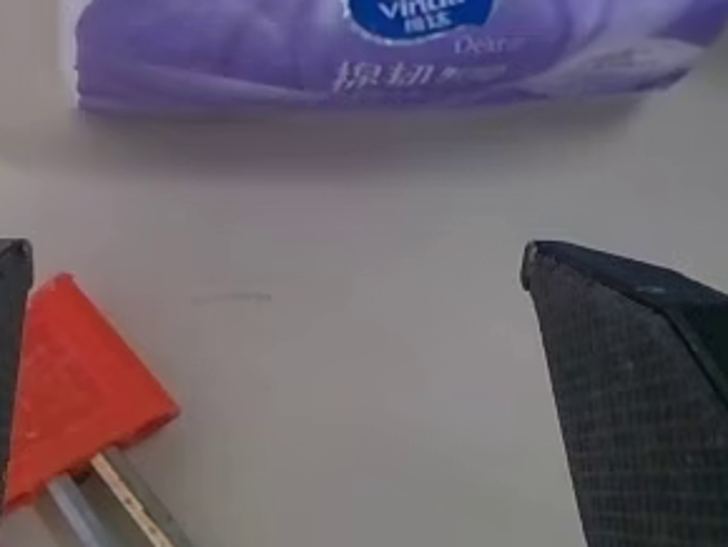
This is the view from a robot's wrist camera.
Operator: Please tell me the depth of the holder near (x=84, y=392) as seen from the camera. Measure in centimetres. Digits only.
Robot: 15.0
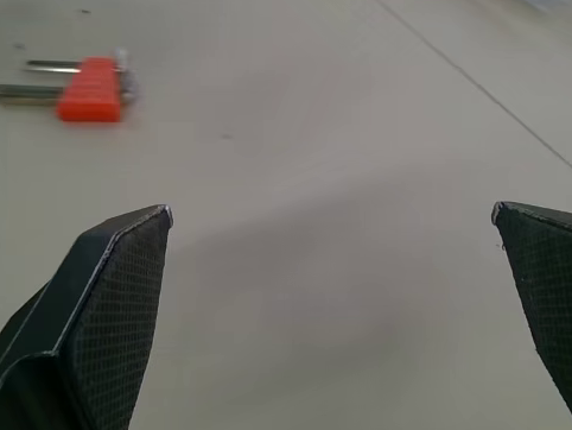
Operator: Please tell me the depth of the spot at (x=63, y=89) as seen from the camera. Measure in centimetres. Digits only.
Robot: 24.1
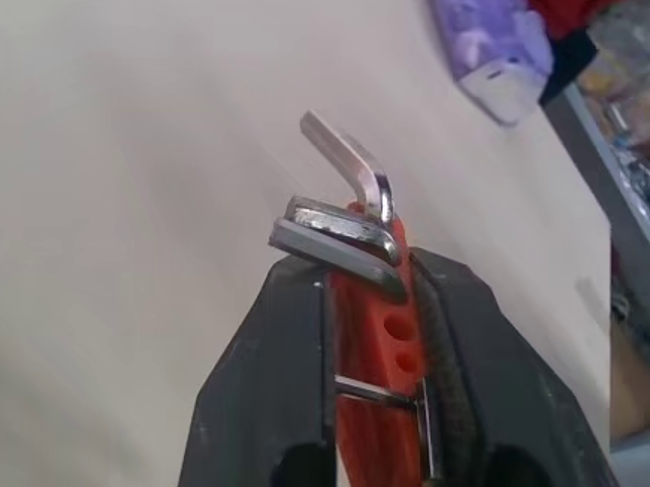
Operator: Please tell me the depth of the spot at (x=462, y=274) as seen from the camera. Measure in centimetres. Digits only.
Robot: 8.7
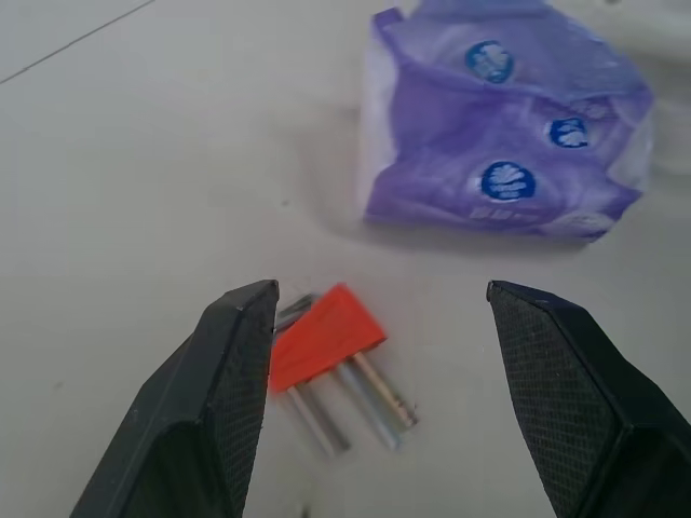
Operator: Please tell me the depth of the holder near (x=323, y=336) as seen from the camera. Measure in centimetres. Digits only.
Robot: 16.3
